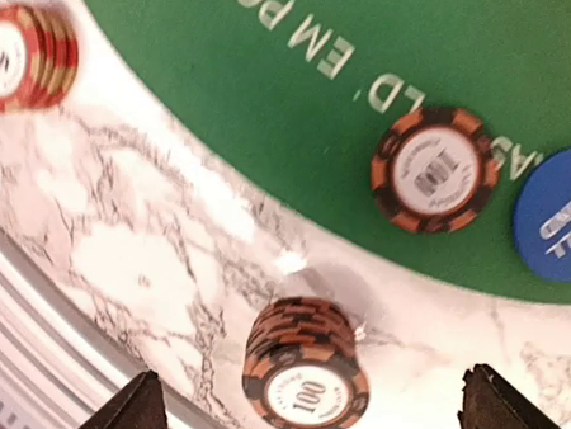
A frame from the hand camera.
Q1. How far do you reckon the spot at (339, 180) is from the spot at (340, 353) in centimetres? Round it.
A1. Approx. 5 centimeters

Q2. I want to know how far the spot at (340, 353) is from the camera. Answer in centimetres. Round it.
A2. Approx. 13 centimeters

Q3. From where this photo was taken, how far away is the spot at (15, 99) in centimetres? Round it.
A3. Approx. 13 centimeters

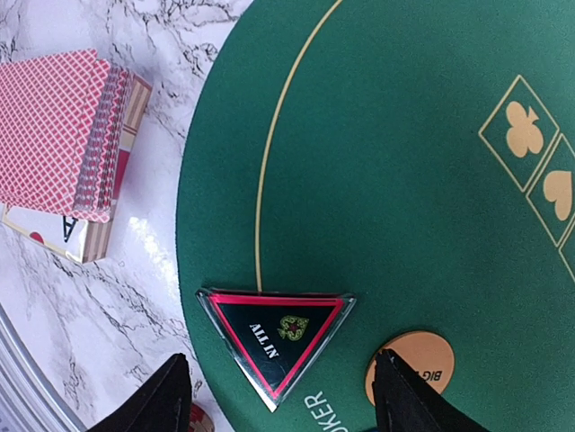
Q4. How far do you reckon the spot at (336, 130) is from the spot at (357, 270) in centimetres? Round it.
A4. Approx. 6 centimeters

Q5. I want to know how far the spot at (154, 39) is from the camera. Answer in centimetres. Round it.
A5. Approx. 14 centimeters

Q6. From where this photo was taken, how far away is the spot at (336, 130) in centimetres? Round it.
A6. Approx. 13 centimeters

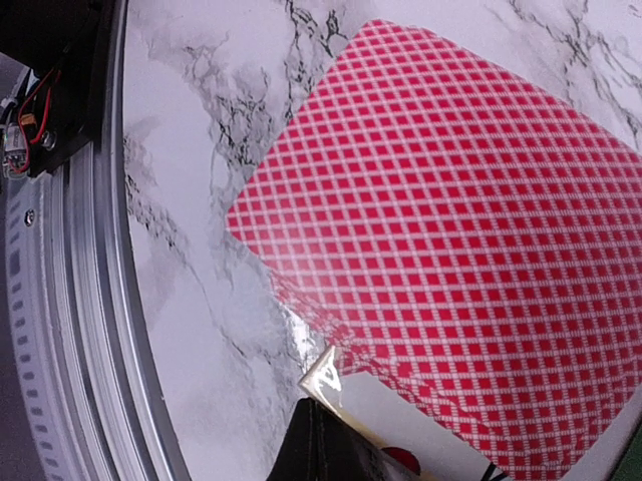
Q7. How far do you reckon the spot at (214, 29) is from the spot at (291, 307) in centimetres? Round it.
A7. Approx. 13 centimeters

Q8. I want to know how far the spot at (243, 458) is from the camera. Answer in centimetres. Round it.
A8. Approx. 10 centimeters

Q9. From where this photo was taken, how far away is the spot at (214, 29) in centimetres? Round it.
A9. Approx. 13 centimeters

